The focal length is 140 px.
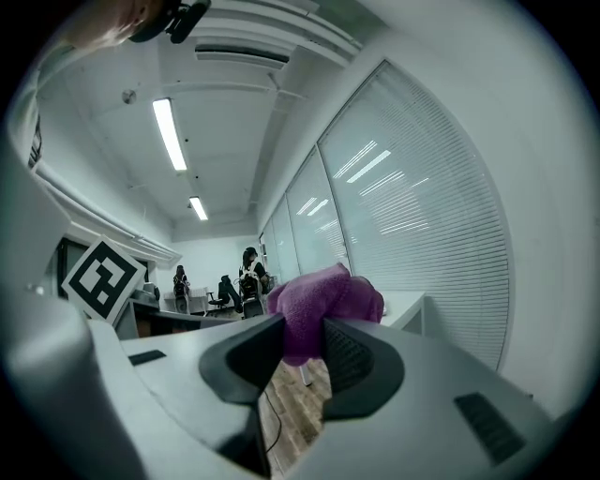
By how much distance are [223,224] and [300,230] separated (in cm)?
391.7

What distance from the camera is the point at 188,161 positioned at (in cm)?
224.6

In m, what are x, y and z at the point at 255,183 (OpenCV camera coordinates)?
(-1.299, -1.667, 3.740)

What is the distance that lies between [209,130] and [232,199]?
2.533 meters

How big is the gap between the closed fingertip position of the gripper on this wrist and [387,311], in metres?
0.695

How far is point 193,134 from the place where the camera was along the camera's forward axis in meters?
1.733

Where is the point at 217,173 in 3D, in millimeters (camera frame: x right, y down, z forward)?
(-1999, -1637, 2920)

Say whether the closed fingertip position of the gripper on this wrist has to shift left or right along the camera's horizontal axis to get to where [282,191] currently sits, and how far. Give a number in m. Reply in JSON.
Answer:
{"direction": "left", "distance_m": 0.335}

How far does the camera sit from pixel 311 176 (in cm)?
165.3

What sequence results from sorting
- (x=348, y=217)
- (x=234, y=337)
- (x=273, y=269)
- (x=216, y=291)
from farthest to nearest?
(x=216, y=291), (x=273, y=269), (x=348, y=217), (x=234, y=337)

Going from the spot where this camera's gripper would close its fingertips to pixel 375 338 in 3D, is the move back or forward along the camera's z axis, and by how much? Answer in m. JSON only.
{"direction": "back", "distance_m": 0.046}

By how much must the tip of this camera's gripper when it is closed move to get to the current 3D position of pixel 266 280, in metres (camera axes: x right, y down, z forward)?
(-0.552, 0.573, 2.101)

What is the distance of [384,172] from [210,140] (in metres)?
2.865

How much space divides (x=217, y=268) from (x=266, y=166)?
11.827 feet

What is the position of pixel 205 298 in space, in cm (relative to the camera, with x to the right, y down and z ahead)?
(-297.3, 176.0, 375.1)

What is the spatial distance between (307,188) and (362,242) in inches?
42.05

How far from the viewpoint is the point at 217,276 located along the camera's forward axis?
429.7cm

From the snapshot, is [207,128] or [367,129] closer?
[367,129]

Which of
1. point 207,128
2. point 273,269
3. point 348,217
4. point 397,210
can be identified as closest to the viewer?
point 397,210

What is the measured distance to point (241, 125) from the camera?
6.236 ft

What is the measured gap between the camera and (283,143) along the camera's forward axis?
2.274 metres

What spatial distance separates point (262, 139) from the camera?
2.284 m

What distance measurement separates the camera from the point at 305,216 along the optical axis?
6.208 ft

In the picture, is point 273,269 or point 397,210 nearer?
point 397,210

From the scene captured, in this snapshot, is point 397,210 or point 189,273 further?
point 189,273

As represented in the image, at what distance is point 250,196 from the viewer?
4.309 m

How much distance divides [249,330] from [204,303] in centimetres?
506.7
